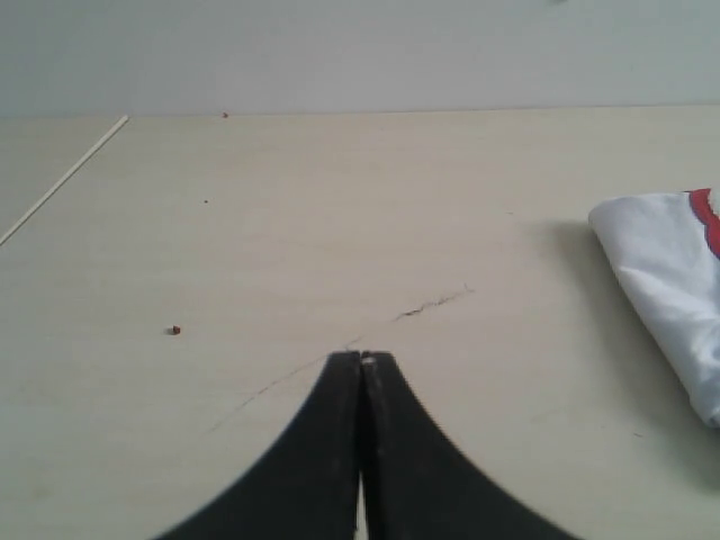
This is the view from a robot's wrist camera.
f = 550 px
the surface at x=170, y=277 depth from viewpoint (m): 0.428
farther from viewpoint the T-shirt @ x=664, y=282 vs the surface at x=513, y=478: T-shirt @ x=664, y=282
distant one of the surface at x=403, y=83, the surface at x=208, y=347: surface at x=403, y=83
